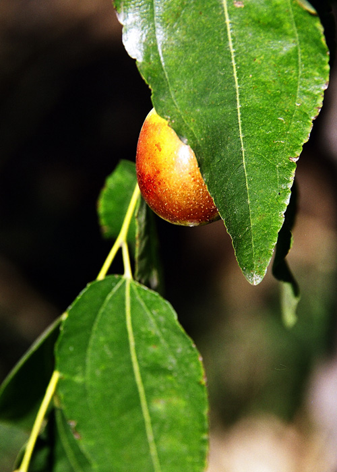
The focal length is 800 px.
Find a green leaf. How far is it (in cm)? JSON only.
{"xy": [283, 266], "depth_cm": 16.1}
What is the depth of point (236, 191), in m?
0.134
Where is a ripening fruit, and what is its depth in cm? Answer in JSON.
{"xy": [172, 176], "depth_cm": 14.2}
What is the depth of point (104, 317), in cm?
17.2
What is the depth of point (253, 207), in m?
0.134
